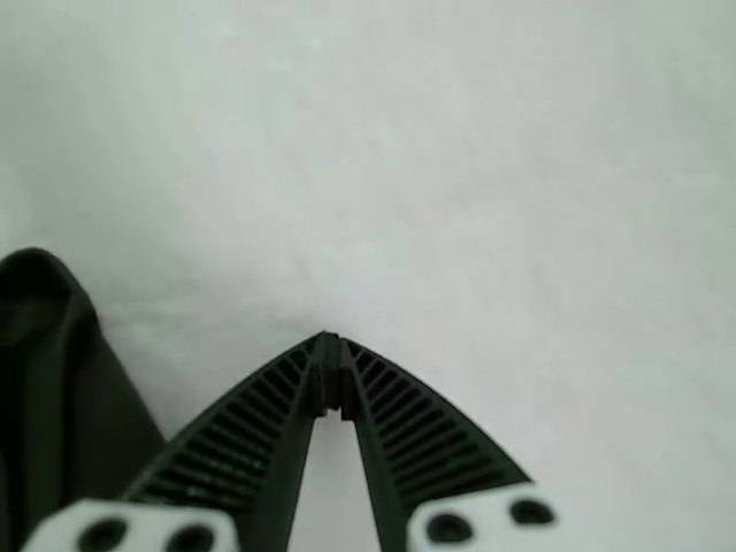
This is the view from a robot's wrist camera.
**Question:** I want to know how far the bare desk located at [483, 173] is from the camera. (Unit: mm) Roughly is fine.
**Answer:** 138

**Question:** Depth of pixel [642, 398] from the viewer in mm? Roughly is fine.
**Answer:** 141

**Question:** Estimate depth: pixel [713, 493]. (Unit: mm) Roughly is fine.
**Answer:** 142

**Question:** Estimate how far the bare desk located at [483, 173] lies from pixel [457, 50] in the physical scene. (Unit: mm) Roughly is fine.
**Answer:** 32

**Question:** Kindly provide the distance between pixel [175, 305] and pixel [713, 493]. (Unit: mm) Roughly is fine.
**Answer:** 160

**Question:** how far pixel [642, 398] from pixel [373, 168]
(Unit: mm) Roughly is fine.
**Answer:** 96

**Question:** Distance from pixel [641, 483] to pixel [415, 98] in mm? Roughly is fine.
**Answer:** 121

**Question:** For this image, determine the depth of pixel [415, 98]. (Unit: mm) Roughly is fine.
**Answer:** 137

